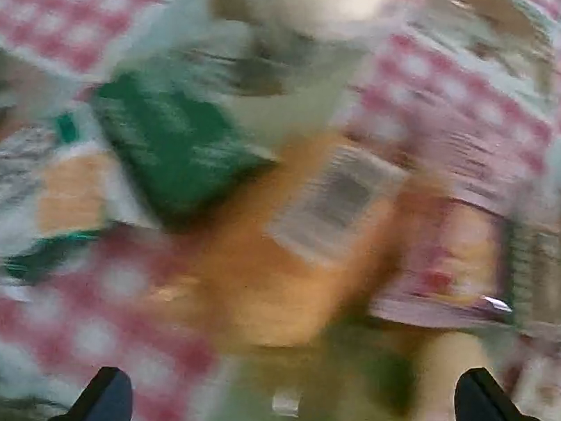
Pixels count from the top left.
1. Which object has the smaller footprint in reality, the barcode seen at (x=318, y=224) or the green packet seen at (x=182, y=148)?
barcode
2. In the photo, is the green packet right or left of the barcode?
left
3. The green packet doesn't move. Which direction in the frame, up or down, does the barcode have to travel to reach it?
up
